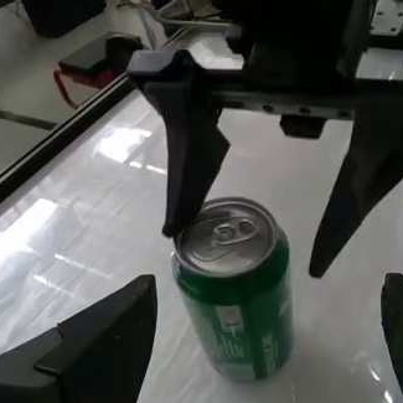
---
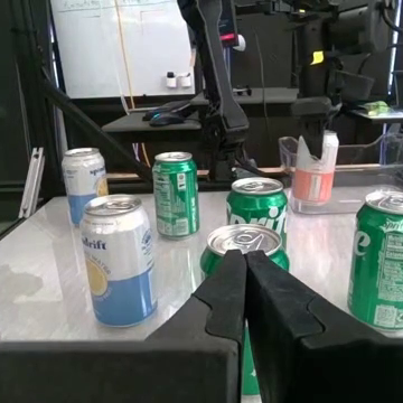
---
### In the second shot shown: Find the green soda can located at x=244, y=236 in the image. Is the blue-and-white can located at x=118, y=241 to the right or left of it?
left

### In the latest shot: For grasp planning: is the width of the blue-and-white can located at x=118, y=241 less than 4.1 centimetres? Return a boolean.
false

